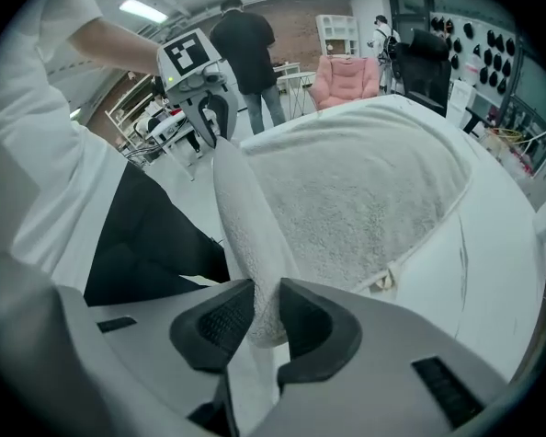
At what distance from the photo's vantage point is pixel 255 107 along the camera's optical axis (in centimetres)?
111.5

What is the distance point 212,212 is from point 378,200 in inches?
53.79

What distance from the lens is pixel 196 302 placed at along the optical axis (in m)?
0.063

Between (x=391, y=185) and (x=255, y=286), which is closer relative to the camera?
(x=255, y=286)

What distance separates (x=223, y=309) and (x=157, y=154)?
4201 millimetres

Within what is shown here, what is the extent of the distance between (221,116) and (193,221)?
133.2 cm

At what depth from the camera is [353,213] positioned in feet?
0.501

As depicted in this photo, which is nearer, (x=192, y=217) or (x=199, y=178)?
(x=192, y=217)

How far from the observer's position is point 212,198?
140.3 cm

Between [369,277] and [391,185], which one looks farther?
[391,185]

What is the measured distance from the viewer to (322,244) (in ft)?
0.480

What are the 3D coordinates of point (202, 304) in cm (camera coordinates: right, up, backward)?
(-3.6, -4.5, -6.1)

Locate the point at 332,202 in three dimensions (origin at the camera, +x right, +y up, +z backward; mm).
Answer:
(75, 19, -167)

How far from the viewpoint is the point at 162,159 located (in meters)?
2.486

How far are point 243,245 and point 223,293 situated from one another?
0.050 meters

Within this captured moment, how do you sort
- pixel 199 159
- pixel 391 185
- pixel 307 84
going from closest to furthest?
pixel 391 185 → pixel 199 159 → pixel 307 84

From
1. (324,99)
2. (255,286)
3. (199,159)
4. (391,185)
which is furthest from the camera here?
(199,159)

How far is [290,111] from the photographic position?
6.609 ft

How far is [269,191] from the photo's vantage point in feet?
0.662

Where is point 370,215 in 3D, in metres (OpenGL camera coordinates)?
(0.116, 0.002, -0.146)

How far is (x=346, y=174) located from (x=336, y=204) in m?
0.057

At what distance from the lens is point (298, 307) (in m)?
0.082

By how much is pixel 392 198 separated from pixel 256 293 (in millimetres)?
195
